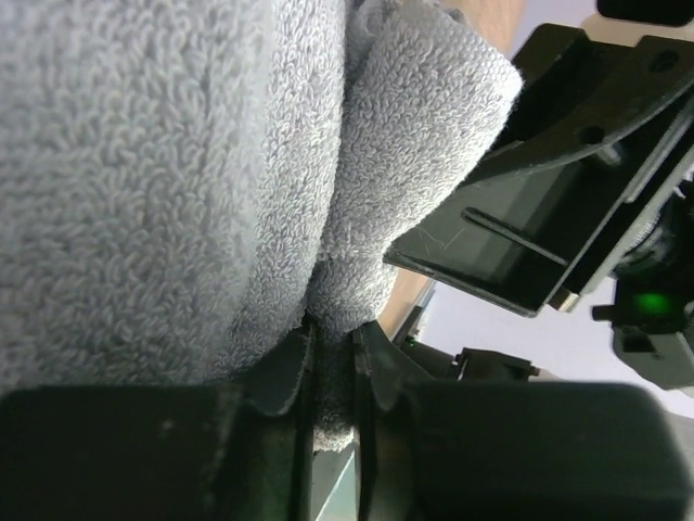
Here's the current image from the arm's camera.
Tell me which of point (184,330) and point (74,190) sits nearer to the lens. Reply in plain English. It's point (74,190).
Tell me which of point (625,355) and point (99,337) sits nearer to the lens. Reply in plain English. It's point (99,337).
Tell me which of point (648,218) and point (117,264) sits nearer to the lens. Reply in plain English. It's point (117,264).
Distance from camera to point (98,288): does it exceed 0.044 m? Yes
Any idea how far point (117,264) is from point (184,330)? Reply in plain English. Roughly 0.022 m.
